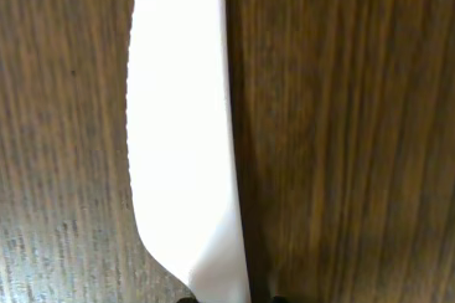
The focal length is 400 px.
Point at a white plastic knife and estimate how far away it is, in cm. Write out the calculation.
Location: (181, 167)
Opposite edges: (132, 182), (234, 171)
Span in the image = sqrt((234 - 132)**2 + (182 - 171)**2) = 103 px
Real span ~ 2.3 cm
Distance from the camera = focal length * real span / span in the image = 400 * 2.3 / 103 = 8.9 cm
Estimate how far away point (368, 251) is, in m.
0.096
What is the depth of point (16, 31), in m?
0.078
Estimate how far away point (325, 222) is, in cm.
9.3
